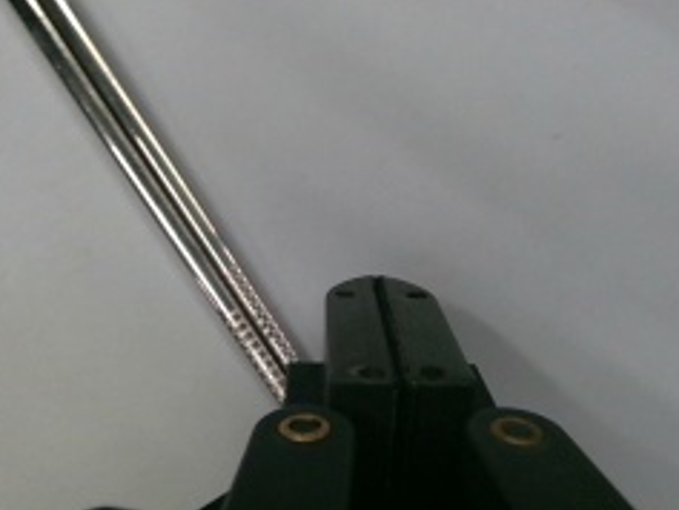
how far away is the surface at (12,499) from the camera in this shot
A) 5.3 centimeters
B) 18.8 centimeters
C) 10.0 centimeters
C
Need to know the nearer one: the surface at (93,7) or the surface at (196,448).
A) the surface at (196,448)
B) the surface at (93,7)
A
In the actual world, the surface at (12,499) is how far from the surface at (196,448)?
A) 0.5 centimeters
B) 0.9 centimeters
C) 3.2 centimeters
D) 1.7 centimeters
C
How far away does the surface at (256,451) sit from the point where this was shot?
A) 6.3 centimeters
B) 12.8 centimeters
A
the camera and the surface at (456,371) more than 3.1 centimeters apart?
A) Yes
B) No
A
Need depth of the surface at (603,465) from the camera.
A) 10.7 centimeters
B) 5.2 centimeters
A
